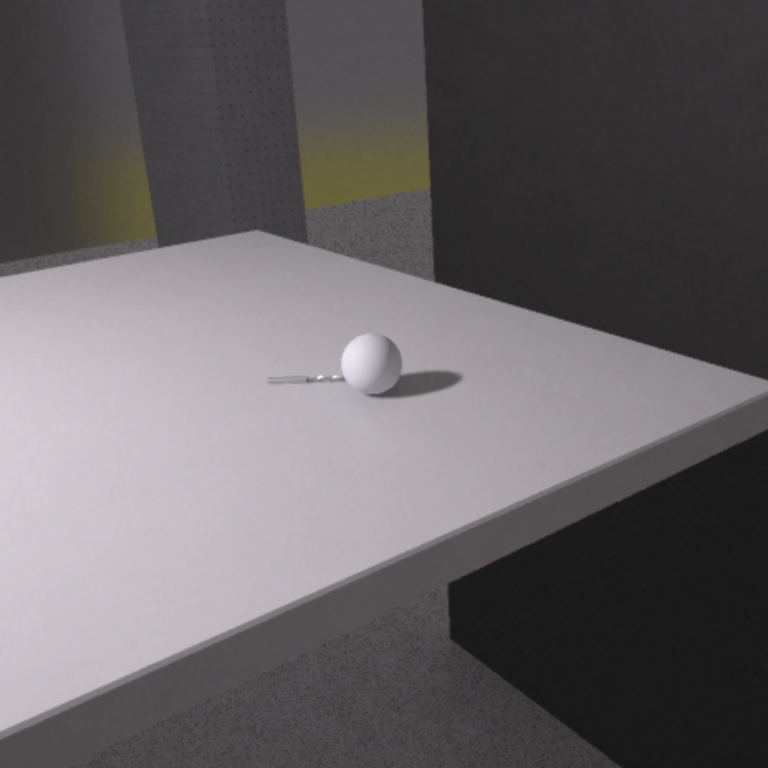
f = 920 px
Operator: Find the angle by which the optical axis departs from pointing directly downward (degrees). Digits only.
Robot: 69
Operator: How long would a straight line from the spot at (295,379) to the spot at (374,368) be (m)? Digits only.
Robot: 0.08
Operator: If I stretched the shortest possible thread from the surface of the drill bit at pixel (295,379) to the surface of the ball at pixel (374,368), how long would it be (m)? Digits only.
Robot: 0.01
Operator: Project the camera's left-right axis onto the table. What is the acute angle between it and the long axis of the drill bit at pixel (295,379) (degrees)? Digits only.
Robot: 5
